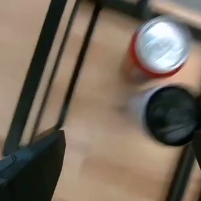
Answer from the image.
**Question:** Is the red can at pixel x=160, y=45 further left than the gripper is? Return a boolean.
**Answer:** False

**Question:** How far forward along the gripper's axis does the red can at pixel x=160, y=45 sit relative to the gripper's fingertips? No need to be exact.
**Answer:** Approx. 116 millimeters.

**Question:** Using the camera on the wrist, should the hand be nudged up or down to point right at the red can at pixel x=160, y=45?
**Answer:** Up.

